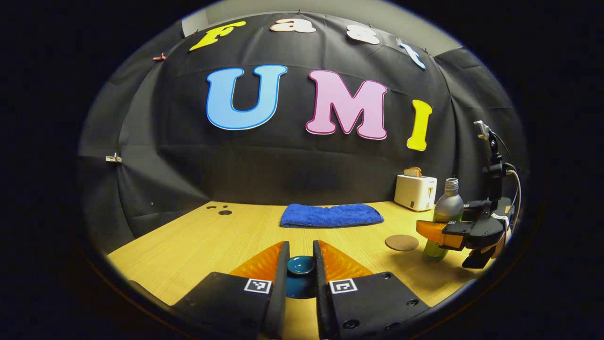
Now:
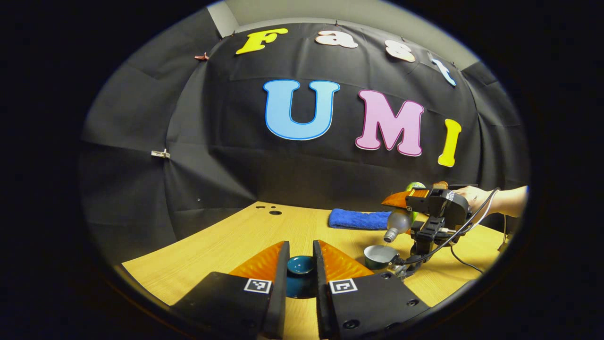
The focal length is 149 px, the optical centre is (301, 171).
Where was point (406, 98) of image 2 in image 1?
[366, 78]
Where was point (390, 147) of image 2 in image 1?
[347, 130]
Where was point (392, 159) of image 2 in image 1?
[352, 144]
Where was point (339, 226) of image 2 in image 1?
[291, 225]
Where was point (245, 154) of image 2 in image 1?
[190, 151]
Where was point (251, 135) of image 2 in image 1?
[194, 130]
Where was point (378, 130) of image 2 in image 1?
[332, 111]
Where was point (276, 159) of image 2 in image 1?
[220, 153]
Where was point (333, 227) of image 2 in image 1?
[284, 226]
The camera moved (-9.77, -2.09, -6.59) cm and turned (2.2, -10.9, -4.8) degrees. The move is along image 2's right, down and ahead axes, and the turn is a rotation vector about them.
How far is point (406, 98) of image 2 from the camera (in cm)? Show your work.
Same point in image 1: (366, 78)
Lens distortion: too large to triangulate
Depth ≈ 54.9 cm
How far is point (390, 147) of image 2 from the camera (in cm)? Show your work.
Same point in image 1: (347, 130)
Lens distortion: too large to triangulate
Depth ≈ 60.1 cm
